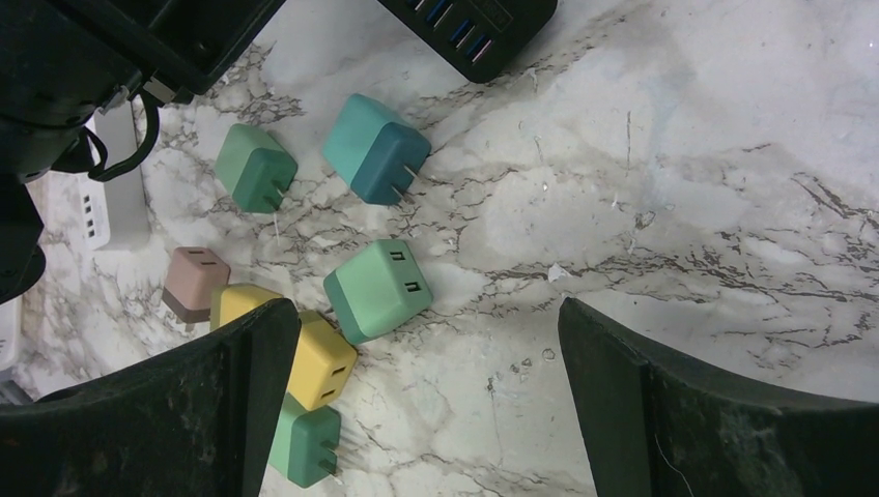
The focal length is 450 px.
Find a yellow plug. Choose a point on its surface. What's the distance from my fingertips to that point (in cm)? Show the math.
Where the fingertips would meet: at (426, 308), depth ≈ 14.9 cm
Yellow plug: at (324, 357), depth ≈ 25.1 cm
Forward = object depth - fingertip depth = 25.1 - 14.9 = 10.2 cm
Right of the fingertips ≈ -6.0 cm
Down from the fingertips ≈ 4.1 cm
Distance = √(forward² + right² + down²) = √(10.2² + (-6.0)² + 4.1²) = 12.5 cm
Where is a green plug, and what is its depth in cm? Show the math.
Position in the image: (254, 168)
Opposite edges: (220, 154), (288, 188)
Size in pixels = √((288 - 220)² + (188 - 154)²) = 76 px
Real size ≈ 5.0 cm
Distance = focal length × real size / size in pixels = 450 × 5.0 / 76 = 29.6 cm
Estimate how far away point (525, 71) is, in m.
0.206
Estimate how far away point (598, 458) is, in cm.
11.3
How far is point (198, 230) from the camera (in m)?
0.355
